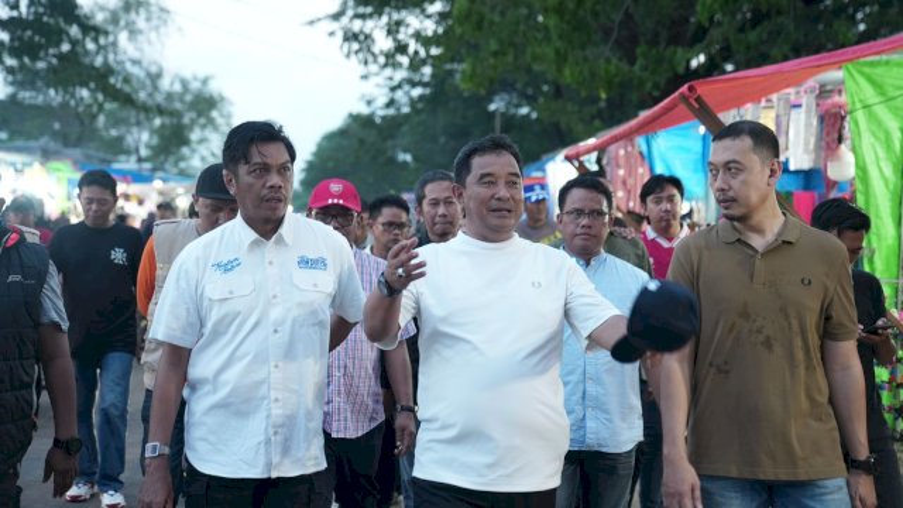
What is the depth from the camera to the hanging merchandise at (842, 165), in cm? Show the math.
Edges: (841, 144), (841, 182)
Real size parallel to the image plane: about 34.0 cm
Apparent size = 182 - 144 = 38 px
Focal length: about 1050 px
Depth = focal length * real size / apparent size = 1050 * 34.0 / 38 = 939.5 cm
